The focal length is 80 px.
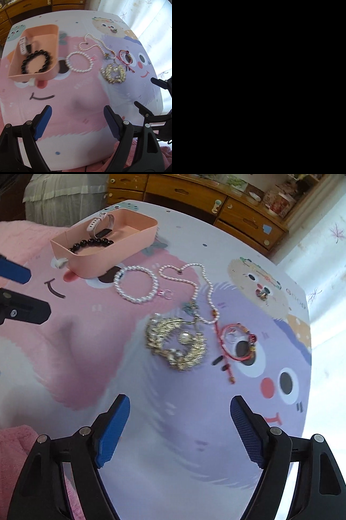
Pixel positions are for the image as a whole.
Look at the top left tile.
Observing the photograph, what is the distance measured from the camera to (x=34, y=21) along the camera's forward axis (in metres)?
0.233

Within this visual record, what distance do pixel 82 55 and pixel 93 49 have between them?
4.9 centimetres

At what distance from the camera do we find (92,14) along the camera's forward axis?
315 mm

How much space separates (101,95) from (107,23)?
367mm

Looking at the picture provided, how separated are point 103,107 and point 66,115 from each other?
0.100 metres

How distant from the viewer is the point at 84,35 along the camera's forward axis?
257mm

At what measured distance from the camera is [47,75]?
0.172 meters

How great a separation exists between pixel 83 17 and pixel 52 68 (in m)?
0.329

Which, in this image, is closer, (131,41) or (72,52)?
(72,52)

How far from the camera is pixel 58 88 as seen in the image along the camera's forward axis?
0.655ft

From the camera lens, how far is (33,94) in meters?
0.181

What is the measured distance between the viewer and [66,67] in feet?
0.710

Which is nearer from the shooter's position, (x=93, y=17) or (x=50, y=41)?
(x=50, y=41)

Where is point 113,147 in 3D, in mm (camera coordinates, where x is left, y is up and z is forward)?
(-93, -198, 195)

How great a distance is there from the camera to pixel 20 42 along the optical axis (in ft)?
0.486

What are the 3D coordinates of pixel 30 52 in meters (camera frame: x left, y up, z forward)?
(0.170, 0.105, 0.194)

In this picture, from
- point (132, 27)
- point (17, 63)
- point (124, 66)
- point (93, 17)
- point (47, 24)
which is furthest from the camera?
point (132, 27)
